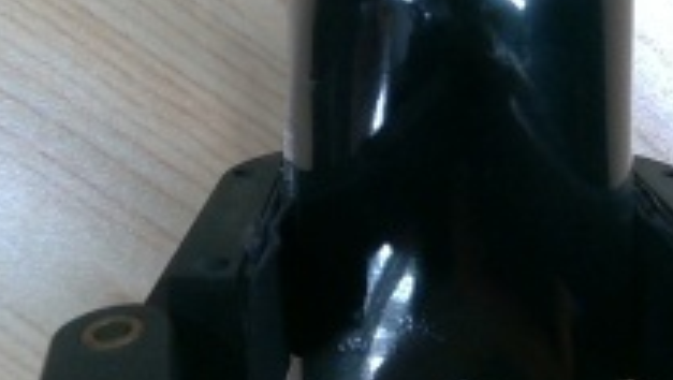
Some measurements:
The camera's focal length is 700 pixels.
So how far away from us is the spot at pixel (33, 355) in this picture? 12.4 centimetres
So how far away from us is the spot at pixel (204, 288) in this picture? 7.1 centimetres
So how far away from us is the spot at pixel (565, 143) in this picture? 7.3 centimetres
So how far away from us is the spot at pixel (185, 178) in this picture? 11.4 centimetres
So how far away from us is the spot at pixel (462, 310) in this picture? 7.5 centimetres
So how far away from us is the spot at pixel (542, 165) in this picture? 7.2 centimetres
